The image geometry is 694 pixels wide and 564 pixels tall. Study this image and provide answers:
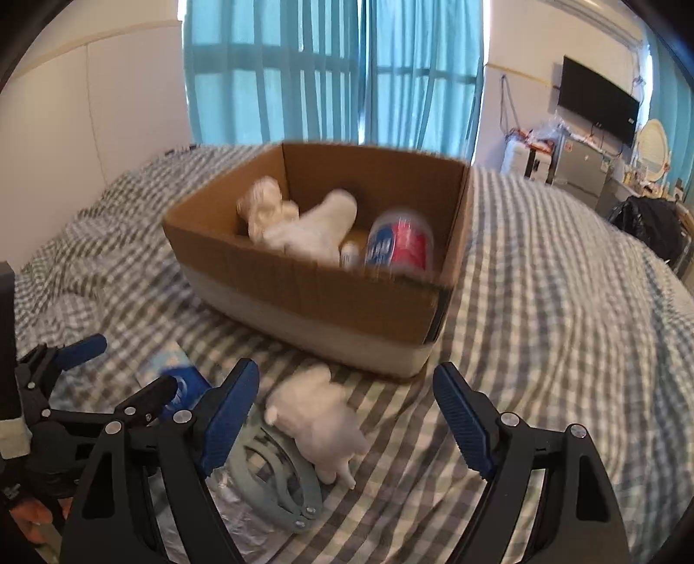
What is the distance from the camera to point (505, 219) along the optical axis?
30.6 centimetres

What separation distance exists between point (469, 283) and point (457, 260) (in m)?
0.139

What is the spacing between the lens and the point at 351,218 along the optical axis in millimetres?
282

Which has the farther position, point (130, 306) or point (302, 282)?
point (130, 306)

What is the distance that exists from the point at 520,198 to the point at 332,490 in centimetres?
43.4

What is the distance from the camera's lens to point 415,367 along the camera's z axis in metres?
0.167

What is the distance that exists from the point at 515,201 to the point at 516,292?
0.651 feet

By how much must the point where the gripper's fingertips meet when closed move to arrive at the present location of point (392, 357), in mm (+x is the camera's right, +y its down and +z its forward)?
(27, 4, 30)

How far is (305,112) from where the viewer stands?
119.3cm

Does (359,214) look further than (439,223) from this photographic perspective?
Yes

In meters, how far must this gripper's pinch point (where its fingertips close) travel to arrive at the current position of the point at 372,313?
0.028

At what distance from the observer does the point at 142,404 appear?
110 millimetres

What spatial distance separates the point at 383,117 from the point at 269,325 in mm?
2217

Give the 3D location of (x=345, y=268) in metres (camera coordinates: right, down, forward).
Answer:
(-0.001, -0.010, 0.122)

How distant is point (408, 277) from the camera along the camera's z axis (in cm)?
11.4

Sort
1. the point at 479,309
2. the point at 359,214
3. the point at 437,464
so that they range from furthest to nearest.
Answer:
the point at 359,214, the point at 479,309, the point at 437,464

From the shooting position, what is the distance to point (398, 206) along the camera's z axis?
27.9 cm

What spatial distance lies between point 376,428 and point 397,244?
0.451 feet

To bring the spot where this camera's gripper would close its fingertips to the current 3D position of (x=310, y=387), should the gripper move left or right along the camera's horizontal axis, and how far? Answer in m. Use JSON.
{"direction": "left", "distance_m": 0.023}

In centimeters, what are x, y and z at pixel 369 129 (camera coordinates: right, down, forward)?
(18.8, -133.4, 191.9)

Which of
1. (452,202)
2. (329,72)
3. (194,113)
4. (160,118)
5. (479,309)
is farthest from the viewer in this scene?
(329,72)

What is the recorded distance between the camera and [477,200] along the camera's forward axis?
0.351 metres

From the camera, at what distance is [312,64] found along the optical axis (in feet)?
3.477

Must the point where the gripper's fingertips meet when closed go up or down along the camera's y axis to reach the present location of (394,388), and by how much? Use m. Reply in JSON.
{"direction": "down", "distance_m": 0.035}

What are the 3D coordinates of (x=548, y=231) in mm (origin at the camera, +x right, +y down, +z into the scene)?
(273, -80, 280)

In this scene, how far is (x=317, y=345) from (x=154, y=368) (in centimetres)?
14.0

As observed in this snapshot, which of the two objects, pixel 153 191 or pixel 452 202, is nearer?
pixel 452 202
